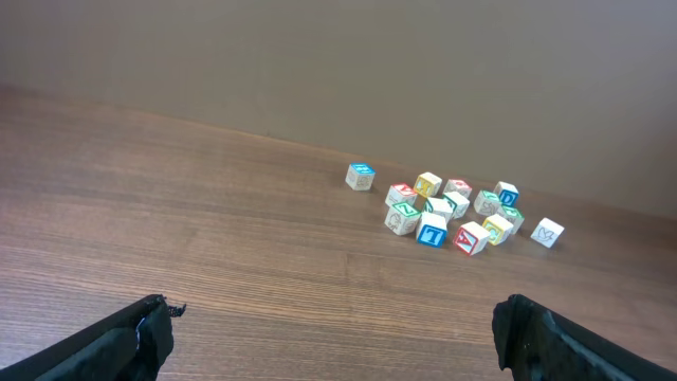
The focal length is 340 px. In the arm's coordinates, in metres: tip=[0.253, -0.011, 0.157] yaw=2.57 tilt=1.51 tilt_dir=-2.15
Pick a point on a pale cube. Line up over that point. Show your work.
Pale cube: at (403, 217)
Where the gripper would land: below the picture
Offset right in the picture ≈ 0.115 m
Offset up in the picture ≈ 0.290 m
Picture right, in the arm's axes = (cos(yaw), sin(yaw)) = (cos(2.57), sin(2.57)) = (-0.841, 0.541)
Picture up, in the arm's axes = (-sin(yaw), cos(yaw)) = (-0.541, -0.841)
Move = offset right × picture right + offset up × picture up = 0.115 × (-0.841, 0.541) + 0.290 × (-0.541, -0.841) = (-0.254, -0.182) m
Goal = tip + move = (0.253, -0.011) + (-0.254, -0.182) = (-0.001, -0.193) m
Distance to move = √((-0.254)² + (-0.182)²) = 0.312 m
Lined up before moving (within 0.02 m)? 0.312 ≥ 0.02, so no
